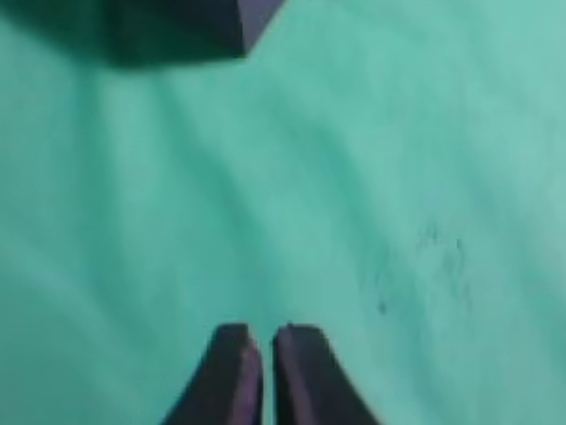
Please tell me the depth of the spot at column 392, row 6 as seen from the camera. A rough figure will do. 489 mm
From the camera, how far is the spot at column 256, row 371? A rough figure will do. 103 mm
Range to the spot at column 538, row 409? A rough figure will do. 438 mm
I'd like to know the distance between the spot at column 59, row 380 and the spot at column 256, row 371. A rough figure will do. 355 mm
